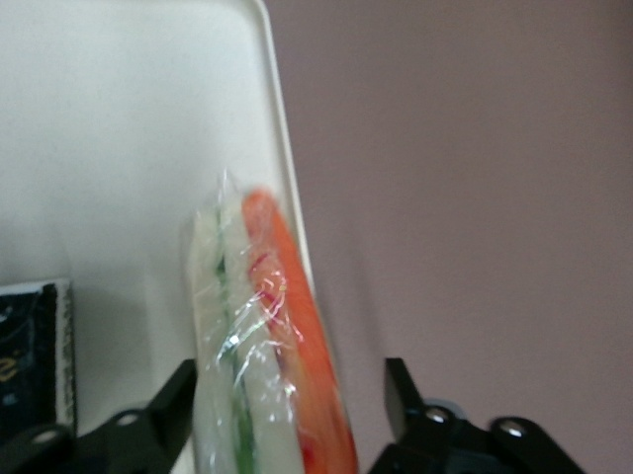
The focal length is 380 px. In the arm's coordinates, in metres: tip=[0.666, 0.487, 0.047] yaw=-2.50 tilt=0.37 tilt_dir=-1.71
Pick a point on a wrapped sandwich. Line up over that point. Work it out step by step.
Wrapped sandwich: pixel (268, 346)
Spot straight below the gripper: (296, 368)
Offset right in the picture ≈ -0.012 m
Offset up in the picture ≈ 0.010 m
Picture right, in the arm's axes = (cos(yaw), sin(yaw)) = (cos(-2.50), sin(-2.50)) = (-0.801, -0.598)
Picture up, in the arm's axes = (-sin(yaw), cos(yaw)) = (0.598, -0.801)
Move = offset right × picture right + offset up × picture up = -0.012 × (-0.801, -0.598) + 0.010 × (0.598, -0.801) = (0.016, -0.001) m
Goal = tip + move = (0.666, 0.487) + (0.016, -0.001) = (0.682, 0.486) m
Distance to move = √(0.016² + (-0.001)²) = 0.016 m
Already lined up (within 0.02 m)? 0.016 < 0.02, so yes
